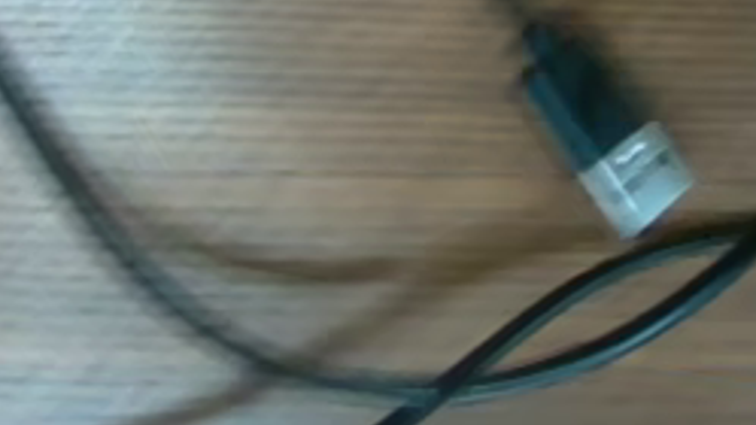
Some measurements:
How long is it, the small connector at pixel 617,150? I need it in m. 0.035
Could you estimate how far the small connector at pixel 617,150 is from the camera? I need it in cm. 14.8
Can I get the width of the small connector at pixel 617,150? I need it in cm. 1.5
